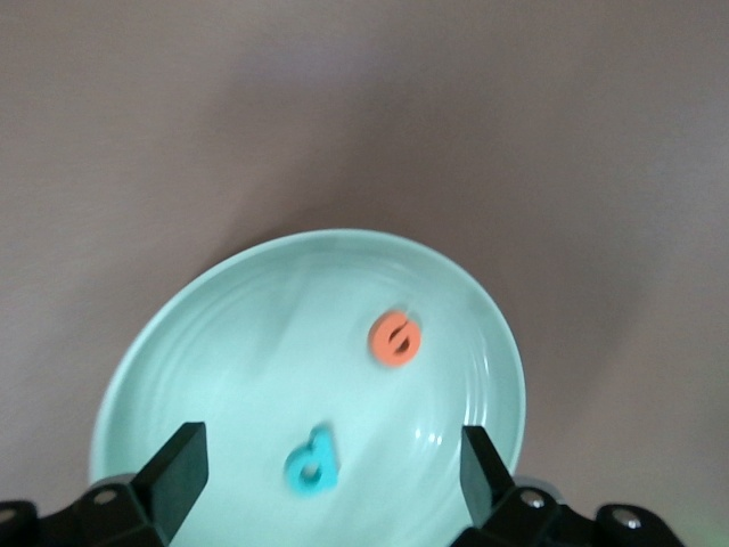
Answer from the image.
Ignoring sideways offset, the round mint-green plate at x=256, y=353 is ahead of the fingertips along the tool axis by 1.7in.
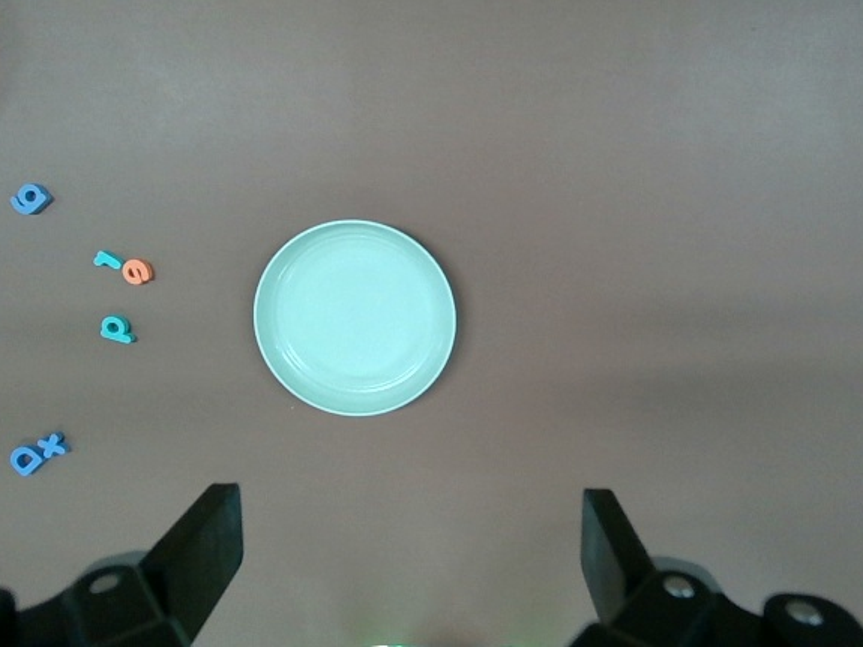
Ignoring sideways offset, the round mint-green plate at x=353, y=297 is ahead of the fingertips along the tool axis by 16.8in.
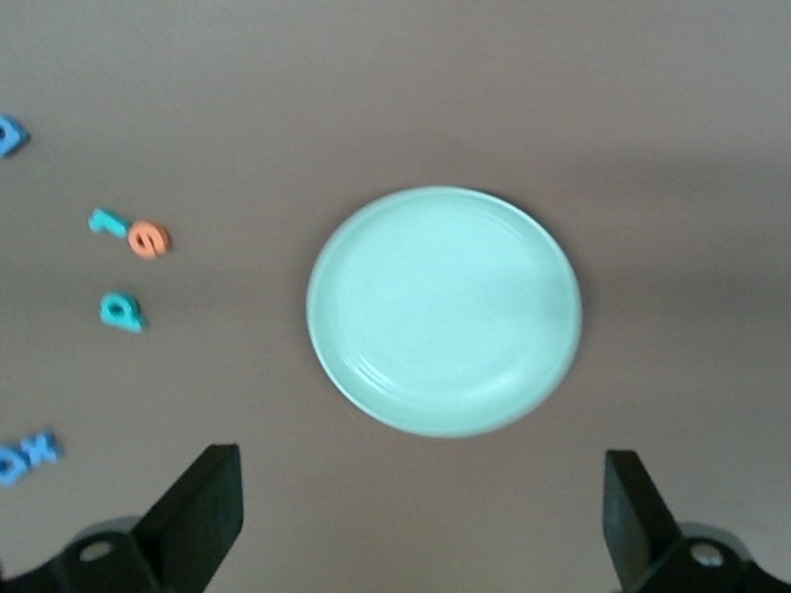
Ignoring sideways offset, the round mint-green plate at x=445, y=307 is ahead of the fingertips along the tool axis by 12.2in.
